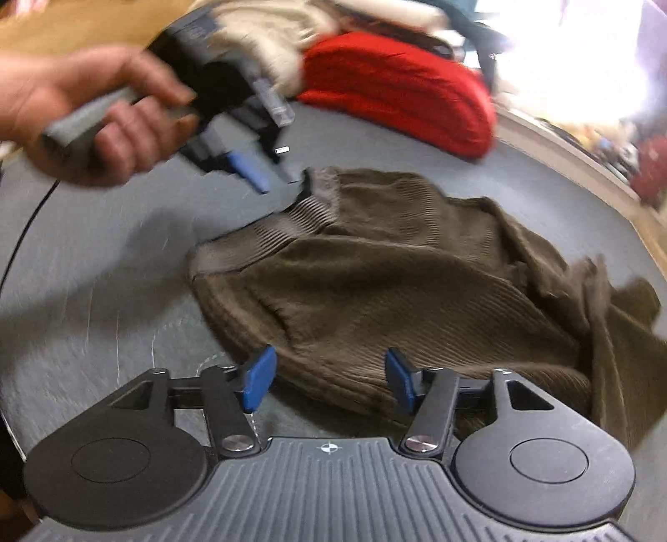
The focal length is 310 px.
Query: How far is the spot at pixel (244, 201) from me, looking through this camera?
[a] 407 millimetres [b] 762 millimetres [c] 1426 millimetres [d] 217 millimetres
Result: [a] 407 millimetres
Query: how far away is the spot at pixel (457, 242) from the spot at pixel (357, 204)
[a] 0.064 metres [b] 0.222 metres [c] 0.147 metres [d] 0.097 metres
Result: [c] 0.147 metres
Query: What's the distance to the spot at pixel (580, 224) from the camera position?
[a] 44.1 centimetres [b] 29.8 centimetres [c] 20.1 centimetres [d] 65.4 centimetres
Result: [d] 65.4 centimetres
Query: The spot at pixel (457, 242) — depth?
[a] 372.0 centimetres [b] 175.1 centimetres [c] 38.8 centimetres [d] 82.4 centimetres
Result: [c] 38.8 centimetres
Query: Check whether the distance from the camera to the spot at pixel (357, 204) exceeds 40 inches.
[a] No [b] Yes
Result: [a] No
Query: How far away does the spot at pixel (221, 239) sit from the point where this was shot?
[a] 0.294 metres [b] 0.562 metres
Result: [a] 0.294 metres
